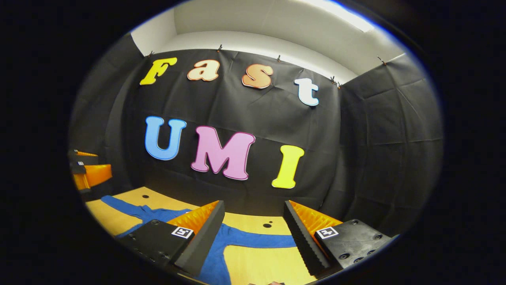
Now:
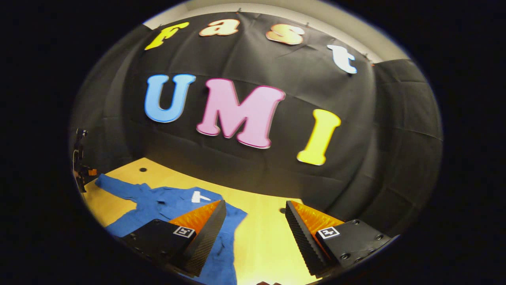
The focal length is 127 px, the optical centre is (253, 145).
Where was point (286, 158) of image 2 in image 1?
[263, 186]
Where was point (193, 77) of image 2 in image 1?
[185, 123]
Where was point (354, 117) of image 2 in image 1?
[318, 144]
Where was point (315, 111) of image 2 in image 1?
[282, 147]
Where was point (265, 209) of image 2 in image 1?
[251, 226]
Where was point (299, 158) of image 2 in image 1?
[273, 185]
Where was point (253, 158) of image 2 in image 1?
[236, 187]
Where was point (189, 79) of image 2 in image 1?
[181, 124]
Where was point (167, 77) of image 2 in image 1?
[162, 120]
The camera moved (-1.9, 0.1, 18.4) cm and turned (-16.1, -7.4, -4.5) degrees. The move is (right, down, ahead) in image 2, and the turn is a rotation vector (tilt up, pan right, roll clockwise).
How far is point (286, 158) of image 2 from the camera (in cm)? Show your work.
Match in image 1: (263, 186)
Lens distortion: too large to triangulate
Depth by eye ≈ 61.8 cm
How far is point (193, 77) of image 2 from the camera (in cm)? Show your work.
Match in image 1: (185, 123)
Lens distortion: too large to triangulate
Depth by eye ≈ 48.3 cm
